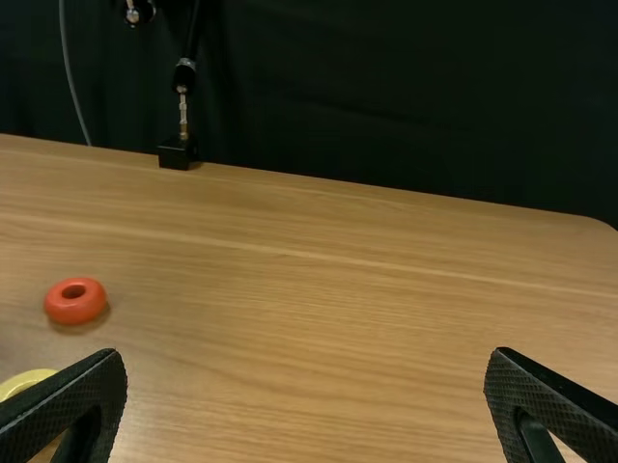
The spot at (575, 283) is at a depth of 0.44 metres.
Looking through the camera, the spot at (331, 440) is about 0.24 metres away.
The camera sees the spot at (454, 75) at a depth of 0.61 metres.
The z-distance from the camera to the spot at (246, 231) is 0.45 metres.
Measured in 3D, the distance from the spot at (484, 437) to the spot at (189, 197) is 0.42 metres.
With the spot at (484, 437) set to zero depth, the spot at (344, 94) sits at 0.39 metres.
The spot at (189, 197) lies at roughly 0.51 metres from the camera.
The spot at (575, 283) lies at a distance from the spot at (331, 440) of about 0.37 metres.
